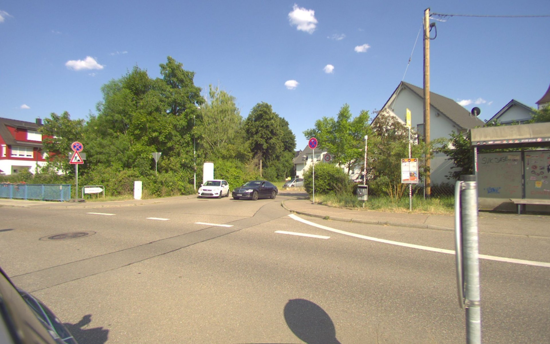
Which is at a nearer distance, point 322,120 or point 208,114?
point 322,120

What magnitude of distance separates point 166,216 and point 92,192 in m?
10.1

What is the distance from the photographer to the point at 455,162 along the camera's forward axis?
14990 mm

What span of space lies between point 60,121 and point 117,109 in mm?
7787

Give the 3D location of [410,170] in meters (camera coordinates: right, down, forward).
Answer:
(4.80, -0.01, 9.79)

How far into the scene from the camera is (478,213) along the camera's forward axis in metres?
8.61

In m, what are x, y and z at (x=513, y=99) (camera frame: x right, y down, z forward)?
(30.45, -8.66, 35.84)

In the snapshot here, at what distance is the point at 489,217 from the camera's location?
8.29m

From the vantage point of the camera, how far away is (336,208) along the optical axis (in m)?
11.8

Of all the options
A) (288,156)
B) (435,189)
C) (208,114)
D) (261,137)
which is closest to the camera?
(435,189)

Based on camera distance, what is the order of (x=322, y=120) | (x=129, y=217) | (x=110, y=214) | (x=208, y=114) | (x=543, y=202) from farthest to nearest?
(x=208, y=114), (x=322, y=120), (x=110, y=214), (x=129, y=217), (x=543, y=202)

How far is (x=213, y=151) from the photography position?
4745cm

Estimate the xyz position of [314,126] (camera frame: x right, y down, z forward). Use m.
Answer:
(3.45, -3.37, 22.26)

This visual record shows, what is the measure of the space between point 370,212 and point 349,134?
13503 millimetres

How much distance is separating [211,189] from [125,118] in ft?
36.3

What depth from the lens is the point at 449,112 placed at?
24991 mm

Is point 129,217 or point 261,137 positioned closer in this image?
point 129,217

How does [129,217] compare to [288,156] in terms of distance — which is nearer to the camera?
[129,217]

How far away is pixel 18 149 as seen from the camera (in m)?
41.4

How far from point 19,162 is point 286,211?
154ft

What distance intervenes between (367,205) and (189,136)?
20.4 m

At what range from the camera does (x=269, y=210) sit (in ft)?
42.8

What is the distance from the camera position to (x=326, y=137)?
24484 millimetres
